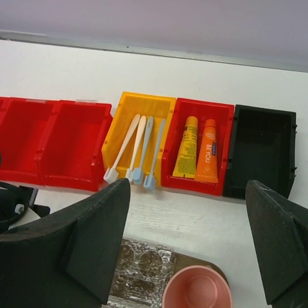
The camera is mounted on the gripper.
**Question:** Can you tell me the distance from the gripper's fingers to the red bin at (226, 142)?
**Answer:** 0.341 m from the fingertips.

